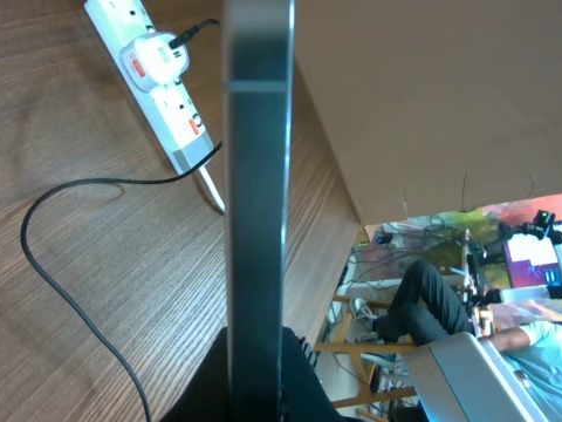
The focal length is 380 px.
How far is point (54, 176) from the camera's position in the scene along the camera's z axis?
1.057 feet

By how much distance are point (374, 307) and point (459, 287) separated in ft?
1.47

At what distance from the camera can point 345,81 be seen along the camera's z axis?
0.74 meters

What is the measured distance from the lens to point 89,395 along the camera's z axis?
31.9 cm

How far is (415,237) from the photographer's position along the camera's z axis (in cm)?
245.3

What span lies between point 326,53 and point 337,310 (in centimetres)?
170.3

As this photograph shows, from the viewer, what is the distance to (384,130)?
76.9 cm

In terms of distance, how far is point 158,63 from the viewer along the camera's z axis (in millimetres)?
374

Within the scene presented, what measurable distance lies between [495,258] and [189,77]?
2260 millimetres

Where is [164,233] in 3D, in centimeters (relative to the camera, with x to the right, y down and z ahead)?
(-13.0, 2.5, 41.5)

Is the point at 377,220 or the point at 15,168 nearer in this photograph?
the point at 15,168

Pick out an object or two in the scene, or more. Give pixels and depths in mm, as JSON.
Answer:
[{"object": "seated person", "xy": [433, 311], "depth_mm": 1652}, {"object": "white plug", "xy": [152, 56], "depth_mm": 368}]

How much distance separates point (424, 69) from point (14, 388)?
28.28 inches

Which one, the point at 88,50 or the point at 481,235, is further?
the point at 481,235

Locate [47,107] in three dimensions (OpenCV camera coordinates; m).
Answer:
(-0.210, -0.093, 0.326)

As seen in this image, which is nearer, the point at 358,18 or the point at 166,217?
the point at 166,217

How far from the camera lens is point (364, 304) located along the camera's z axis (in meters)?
2.06

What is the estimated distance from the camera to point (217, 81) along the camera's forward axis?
0.54 meters
